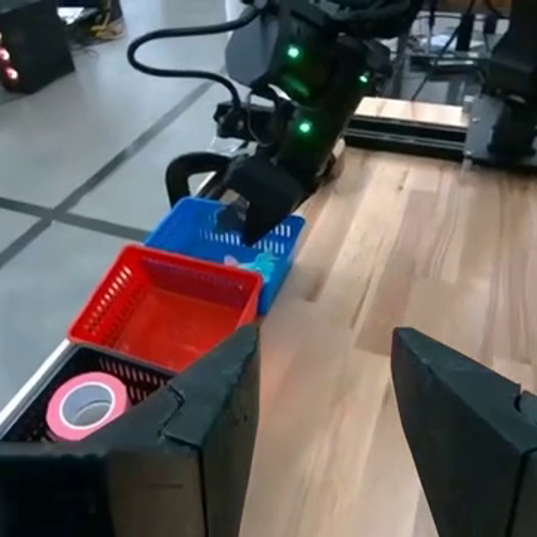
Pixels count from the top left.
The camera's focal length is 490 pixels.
Suppose the pink tape roll @ column 90, row 400 gets bumped leftward in the photo. Does that move it toward the centre?
No
If this photo were mirrored horizontally, on which side of the pink tape roll @ column 90, row 400 would the gripper appear, left or right?
Left
